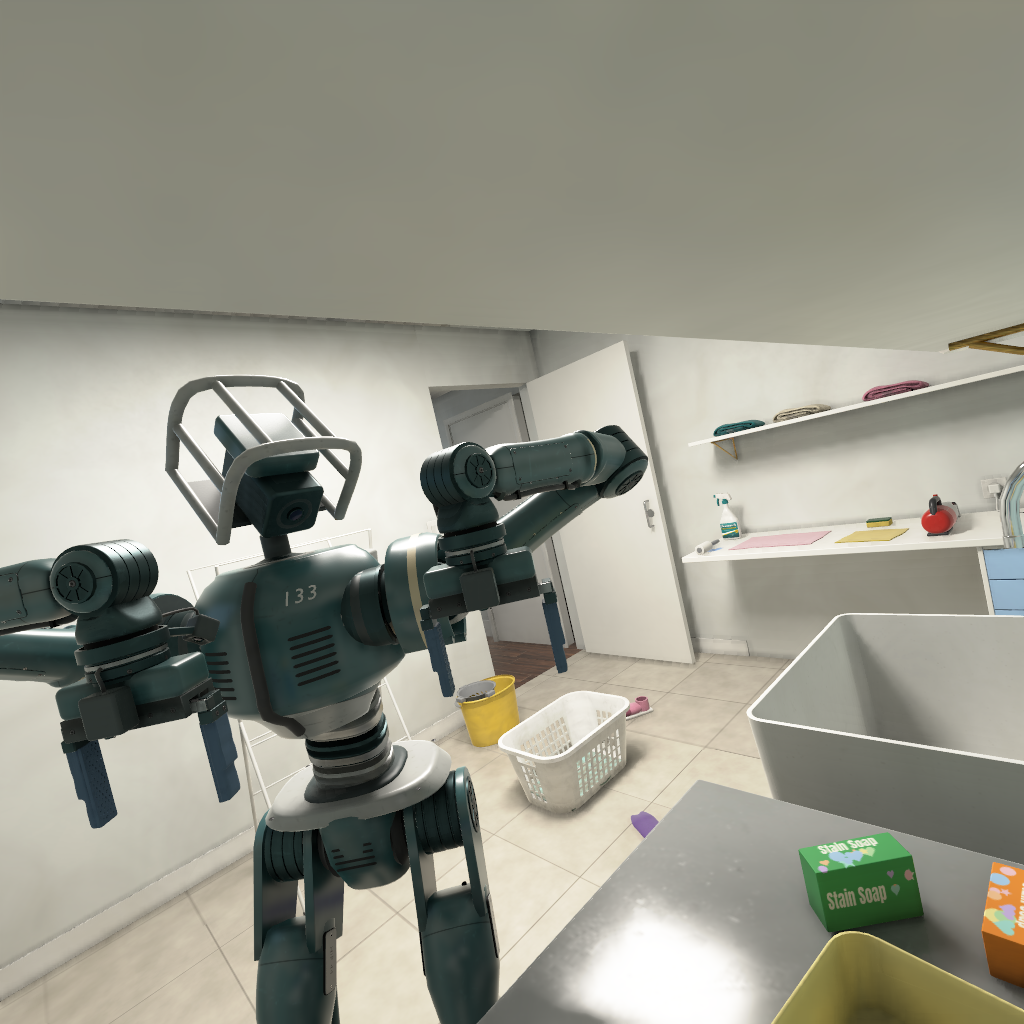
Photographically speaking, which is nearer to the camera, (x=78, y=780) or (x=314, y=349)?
(x=78, y=780)

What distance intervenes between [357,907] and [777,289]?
2345mm

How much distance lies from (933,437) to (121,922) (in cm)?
395.7

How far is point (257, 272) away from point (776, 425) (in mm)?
2907

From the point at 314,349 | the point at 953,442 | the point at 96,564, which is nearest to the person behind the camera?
the point at 96,564

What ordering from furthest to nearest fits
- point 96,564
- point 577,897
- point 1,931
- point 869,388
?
point 869,388, point 1,931, point 577,897, point 96,564

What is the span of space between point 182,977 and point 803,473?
11.002 ft

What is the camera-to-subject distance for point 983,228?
0.20 meters

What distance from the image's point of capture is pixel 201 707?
47.5cm

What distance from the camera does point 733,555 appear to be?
8.795 ft

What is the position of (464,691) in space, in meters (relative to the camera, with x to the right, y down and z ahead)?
(-0.267, 1.011, 3.037)

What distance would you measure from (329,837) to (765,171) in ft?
3.20

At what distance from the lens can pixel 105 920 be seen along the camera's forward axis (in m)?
2.05

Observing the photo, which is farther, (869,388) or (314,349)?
(314,349)

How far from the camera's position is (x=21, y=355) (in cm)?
209.2

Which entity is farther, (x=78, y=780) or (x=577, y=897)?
(x=577, y=897)

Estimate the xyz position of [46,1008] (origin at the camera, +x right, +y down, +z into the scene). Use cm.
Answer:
(-152.7, 162.9, 177.0)

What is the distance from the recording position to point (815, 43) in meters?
0.08

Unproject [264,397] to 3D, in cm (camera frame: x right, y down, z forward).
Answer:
(-123.6, -57.2, 269.4)

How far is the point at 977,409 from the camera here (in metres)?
2.34

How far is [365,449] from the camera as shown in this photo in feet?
9.95

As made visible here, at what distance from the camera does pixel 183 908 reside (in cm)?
212.2

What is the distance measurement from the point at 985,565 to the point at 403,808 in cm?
227.9
